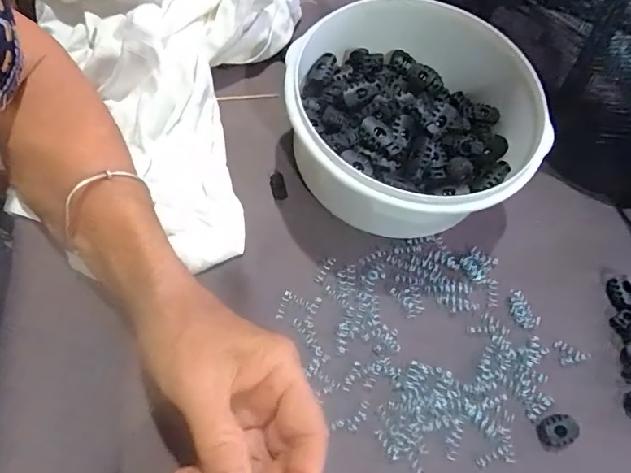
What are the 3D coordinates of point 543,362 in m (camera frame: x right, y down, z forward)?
(0.145, 0.080, 0.307)

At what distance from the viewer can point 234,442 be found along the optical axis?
20.7 cm

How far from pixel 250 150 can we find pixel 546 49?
301 mm

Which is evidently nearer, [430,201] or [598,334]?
[430,201]

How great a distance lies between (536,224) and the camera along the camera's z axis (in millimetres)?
352

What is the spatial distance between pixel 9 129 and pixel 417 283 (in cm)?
27.7

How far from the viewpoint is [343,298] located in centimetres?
30.8

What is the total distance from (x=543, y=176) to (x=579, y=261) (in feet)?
0.223

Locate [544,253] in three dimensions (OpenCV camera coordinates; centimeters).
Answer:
(16.3, 1.2, 34.3)

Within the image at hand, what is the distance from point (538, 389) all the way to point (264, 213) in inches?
8.21

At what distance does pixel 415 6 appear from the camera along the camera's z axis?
327 millimetres

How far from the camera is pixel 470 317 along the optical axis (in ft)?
1.028

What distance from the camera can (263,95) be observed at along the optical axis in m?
0.368

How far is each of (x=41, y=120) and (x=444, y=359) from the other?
28.6 centimetres

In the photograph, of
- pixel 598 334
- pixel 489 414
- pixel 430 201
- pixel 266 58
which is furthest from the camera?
pixel 266 58

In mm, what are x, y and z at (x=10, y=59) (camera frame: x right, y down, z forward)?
(-176, -102, 258)

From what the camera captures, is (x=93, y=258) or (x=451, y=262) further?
(x=451, y=262)

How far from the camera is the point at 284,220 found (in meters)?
0.327

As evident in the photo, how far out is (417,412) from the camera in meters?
0.283

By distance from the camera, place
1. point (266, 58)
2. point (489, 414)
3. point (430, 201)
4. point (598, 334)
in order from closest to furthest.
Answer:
point (430, 201), point (489, 414), point (598, 334), point (266, 58)

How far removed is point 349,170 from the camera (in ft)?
0.857

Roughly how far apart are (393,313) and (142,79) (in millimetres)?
240
